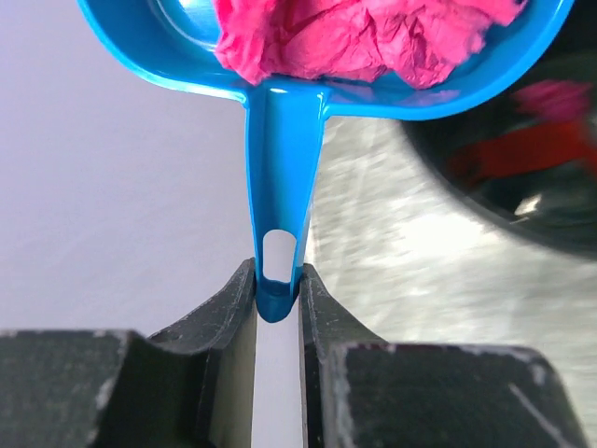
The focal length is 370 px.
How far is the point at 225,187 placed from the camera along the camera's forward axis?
44.3 cm

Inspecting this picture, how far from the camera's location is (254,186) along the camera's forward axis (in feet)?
0.374

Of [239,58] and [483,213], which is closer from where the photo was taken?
[239,58]

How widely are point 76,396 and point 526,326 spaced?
1.526 feet

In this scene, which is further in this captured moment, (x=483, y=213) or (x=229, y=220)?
(x=229, y=220)

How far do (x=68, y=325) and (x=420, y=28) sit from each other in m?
0.299

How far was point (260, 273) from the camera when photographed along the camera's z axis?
4.82 inches

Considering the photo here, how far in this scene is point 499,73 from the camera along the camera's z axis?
97 millimetres

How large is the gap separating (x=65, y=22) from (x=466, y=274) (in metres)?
0.472

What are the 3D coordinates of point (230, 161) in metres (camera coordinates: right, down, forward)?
(-0.083, -0.081, 0.457)

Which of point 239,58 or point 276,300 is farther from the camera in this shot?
point 276,300

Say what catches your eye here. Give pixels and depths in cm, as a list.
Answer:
- blue dustpan (281,168): 11.6 cm

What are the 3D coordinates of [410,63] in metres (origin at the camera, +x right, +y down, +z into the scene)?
(0.034, -0.049, 0.108)

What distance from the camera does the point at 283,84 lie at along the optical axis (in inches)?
4.26

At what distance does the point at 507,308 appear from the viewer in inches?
16.03

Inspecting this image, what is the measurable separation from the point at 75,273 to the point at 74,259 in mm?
11

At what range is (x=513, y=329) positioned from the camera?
40.4cm

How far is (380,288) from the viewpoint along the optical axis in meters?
0.483
